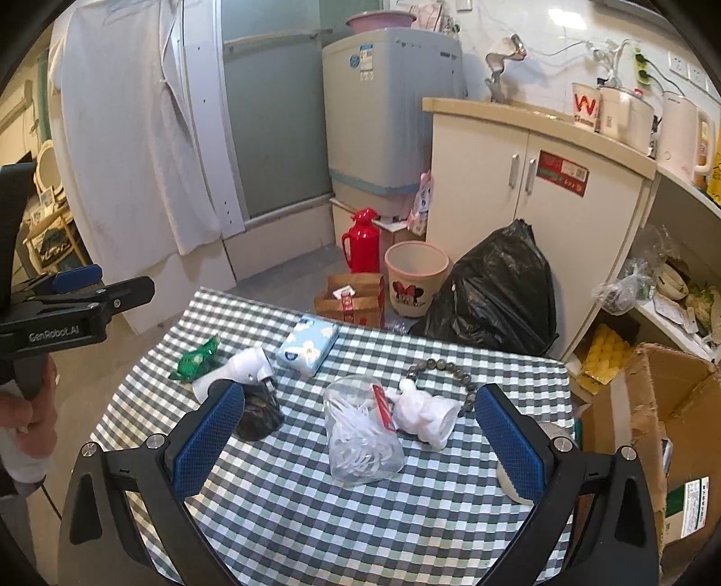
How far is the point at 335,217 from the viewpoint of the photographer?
56.16 inches

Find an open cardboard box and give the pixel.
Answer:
[667, 428]

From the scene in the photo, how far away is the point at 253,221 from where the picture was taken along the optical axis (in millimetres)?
1229

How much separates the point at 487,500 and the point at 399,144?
1027 millimetres

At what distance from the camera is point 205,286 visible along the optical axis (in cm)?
121.6

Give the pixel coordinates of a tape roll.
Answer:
(506, 483)

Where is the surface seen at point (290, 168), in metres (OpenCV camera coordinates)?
(-0.333, -0.638, 1.194)

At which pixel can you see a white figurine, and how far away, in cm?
(424,417), 22.6 cm

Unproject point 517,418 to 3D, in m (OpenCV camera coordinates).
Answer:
(0.053, 0.039, 0.078)

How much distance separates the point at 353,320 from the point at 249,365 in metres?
0.578

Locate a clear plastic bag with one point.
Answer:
[360,433]

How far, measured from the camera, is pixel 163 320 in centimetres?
114.7

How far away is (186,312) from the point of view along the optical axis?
15.65 inches

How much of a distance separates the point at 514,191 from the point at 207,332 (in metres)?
0.824

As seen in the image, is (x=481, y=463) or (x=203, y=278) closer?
(x=481, y=463)

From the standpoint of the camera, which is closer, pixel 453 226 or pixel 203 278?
pixel 453 226

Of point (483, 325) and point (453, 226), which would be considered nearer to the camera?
point (483, 325)

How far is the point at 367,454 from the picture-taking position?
211 millimetres

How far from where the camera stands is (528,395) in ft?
0.879

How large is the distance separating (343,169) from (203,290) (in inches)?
37.15

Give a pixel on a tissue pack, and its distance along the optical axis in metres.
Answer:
(308, 345), 0.327 metres

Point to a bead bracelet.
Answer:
(445,372)

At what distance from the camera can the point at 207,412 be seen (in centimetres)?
8.2
